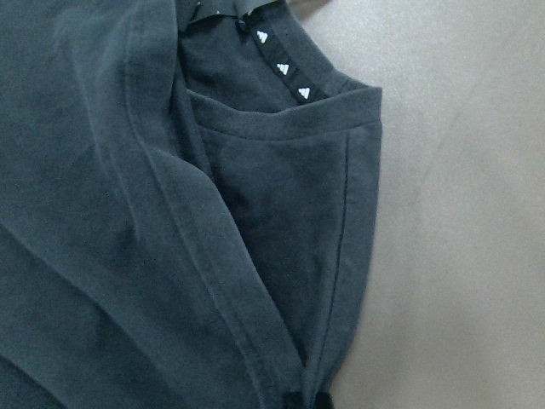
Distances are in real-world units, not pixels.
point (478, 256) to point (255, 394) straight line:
0.11 m
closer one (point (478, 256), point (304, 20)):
Point (478, 256)
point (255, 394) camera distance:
0.15 m
